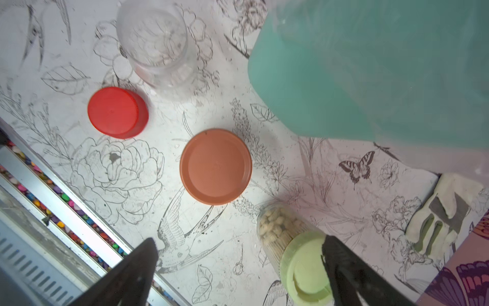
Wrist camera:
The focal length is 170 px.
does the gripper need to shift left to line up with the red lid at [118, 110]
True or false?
true

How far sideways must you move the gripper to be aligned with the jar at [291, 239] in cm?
6.3 right

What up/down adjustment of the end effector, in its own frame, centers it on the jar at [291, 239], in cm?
10.3 down

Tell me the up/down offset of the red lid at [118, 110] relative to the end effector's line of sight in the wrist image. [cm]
2.6 up

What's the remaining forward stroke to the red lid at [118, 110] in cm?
17.8

